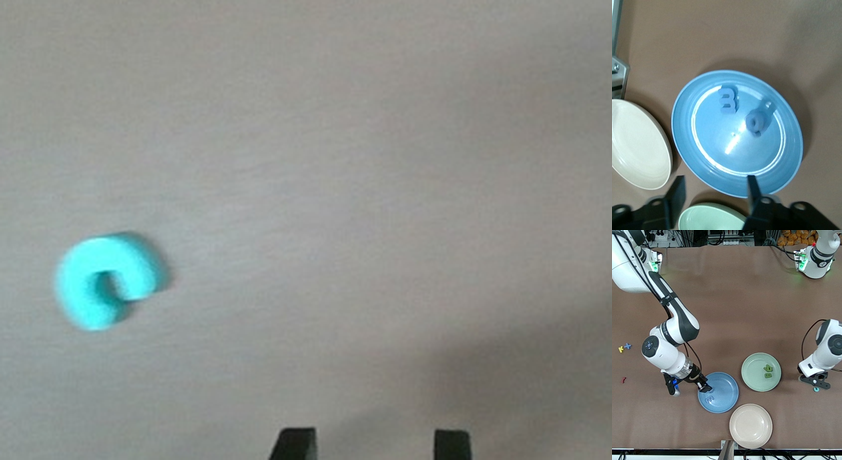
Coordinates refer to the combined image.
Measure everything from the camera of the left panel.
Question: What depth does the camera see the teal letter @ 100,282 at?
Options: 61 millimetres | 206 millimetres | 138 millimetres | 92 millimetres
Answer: 206 millimetres

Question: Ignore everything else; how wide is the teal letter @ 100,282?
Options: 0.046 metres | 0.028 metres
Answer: 0.028 metres

